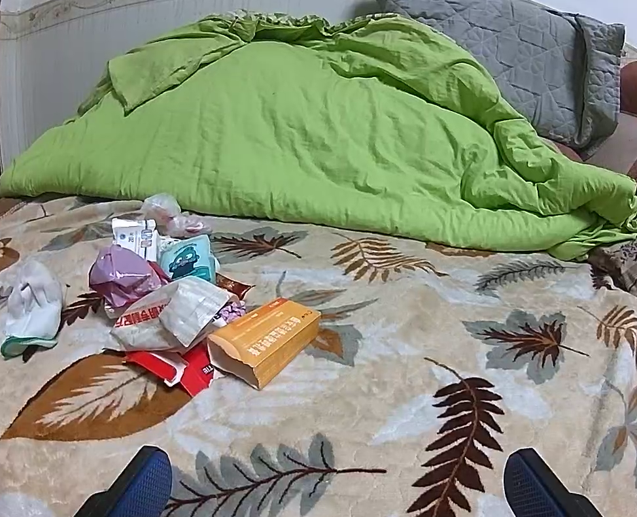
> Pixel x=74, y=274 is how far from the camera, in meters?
Approximately 0.414 meters
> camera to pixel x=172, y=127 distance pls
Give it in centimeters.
Approximately 67.0 centimeters
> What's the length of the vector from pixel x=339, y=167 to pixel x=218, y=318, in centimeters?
Approximately 41.9 centimeters
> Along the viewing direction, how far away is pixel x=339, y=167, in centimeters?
Approximately 68.1 centimeters
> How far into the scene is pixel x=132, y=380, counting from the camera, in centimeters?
Approximately 28.1 centimeters
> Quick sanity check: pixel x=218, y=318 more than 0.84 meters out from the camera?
No
